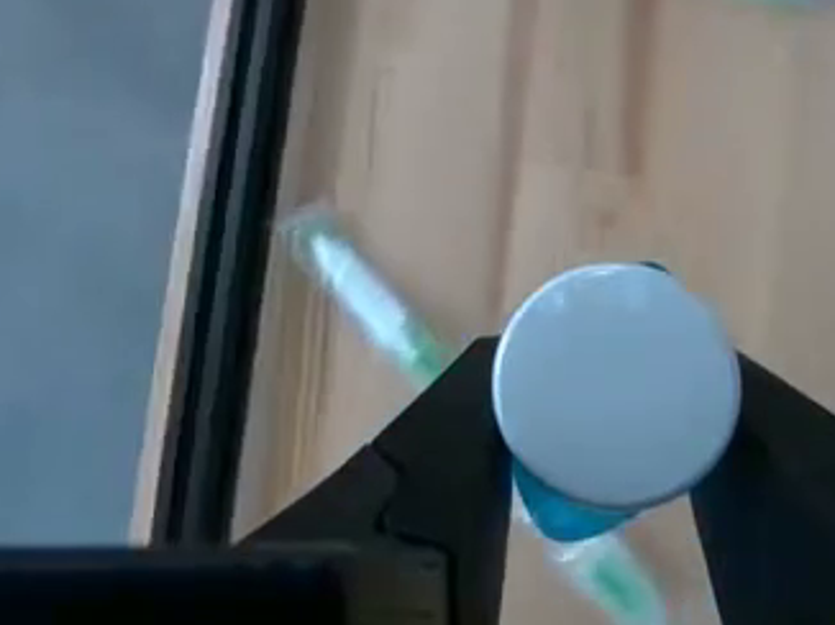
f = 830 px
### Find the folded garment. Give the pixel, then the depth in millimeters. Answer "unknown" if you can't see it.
unknown

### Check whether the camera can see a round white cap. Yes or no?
yes

